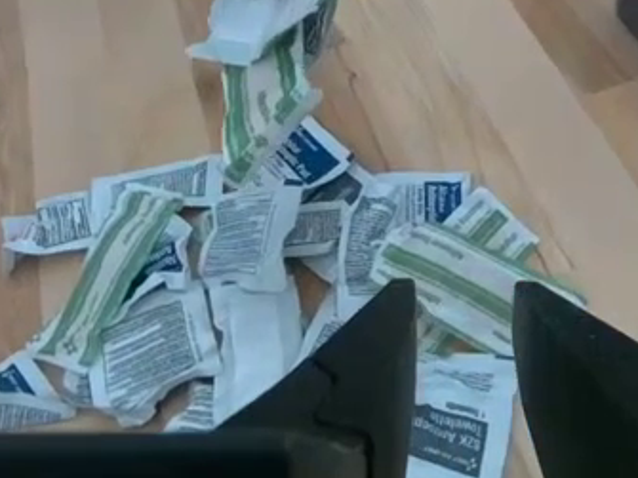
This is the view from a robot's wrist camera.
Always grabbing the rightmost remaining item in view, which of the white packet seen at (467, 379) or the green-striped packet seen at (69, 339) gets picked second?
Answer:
the green-striped packet
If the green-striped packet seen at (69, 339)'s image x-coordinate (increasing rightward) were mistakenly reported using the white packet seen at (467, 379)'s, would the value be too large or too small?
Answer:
too large
